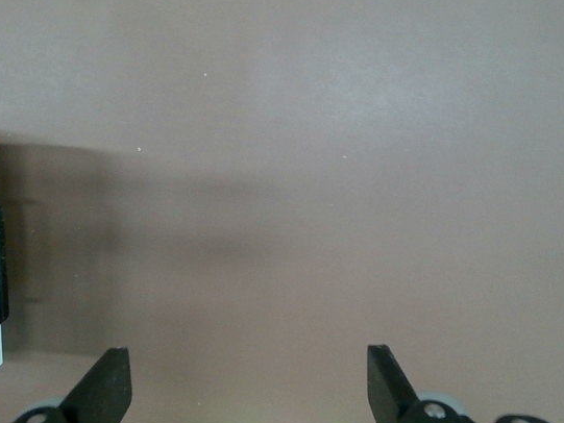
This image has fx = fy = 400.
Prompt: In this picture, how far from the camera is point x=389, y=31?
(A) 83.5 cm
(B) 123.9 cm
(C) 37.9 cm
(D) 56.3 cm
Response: D

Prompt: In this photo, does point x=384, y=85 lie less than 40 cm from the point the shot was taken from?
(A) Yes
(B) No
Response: B

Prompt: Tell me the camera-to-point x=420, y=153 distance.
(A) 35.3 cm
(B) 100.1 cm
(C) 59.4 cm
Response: C

